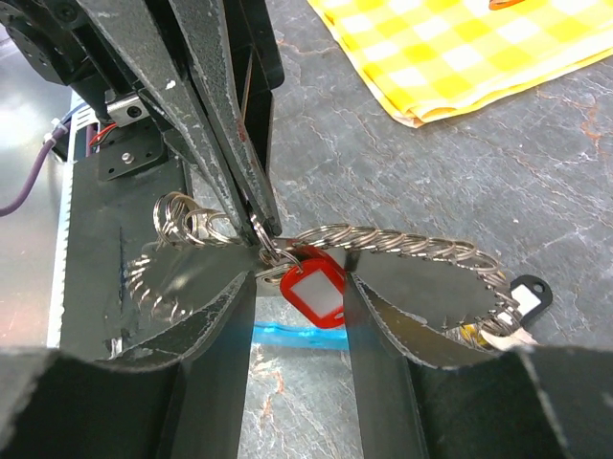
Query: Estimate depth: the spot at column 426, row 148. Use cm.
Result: 28.6 centimeters
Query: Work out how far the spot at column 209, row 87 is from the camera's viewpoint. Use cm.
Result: 11.1 centimeters
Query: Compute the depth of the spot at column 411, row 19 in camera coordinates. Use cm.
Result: 35.3 centimeters
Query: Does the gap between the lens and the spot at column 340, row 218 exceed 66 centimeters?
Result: no
